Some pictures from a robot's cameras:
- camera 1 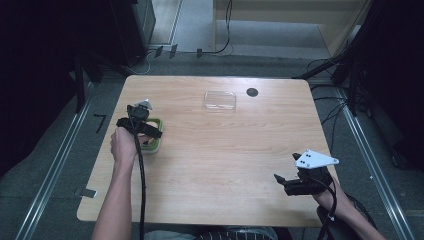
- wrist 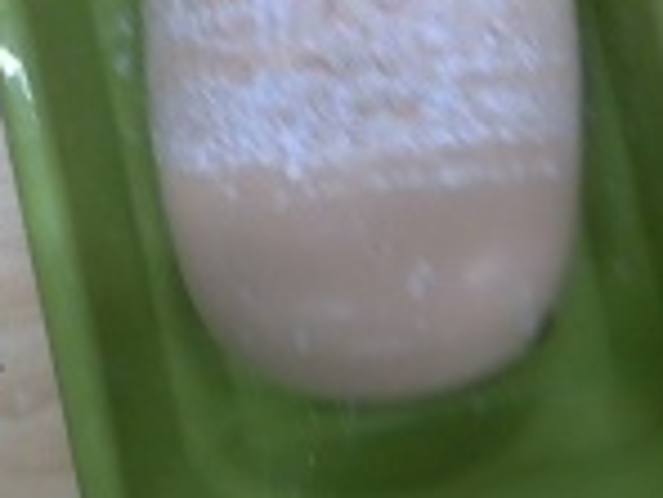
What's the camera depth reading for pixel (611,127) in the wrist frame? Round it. Approximately 14 cm.
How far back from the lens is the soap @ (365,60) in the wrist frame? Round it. Approximately 12 cm.
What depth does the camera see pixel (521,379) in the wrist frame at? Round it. Approximately 15 cm.
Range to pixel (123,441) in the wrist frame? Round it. Approximately 13 cm.
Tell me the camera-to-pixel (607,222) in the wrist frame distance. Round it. Approximately 14 cm.
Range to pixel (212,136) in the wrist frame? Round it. Approximately 12 cm.
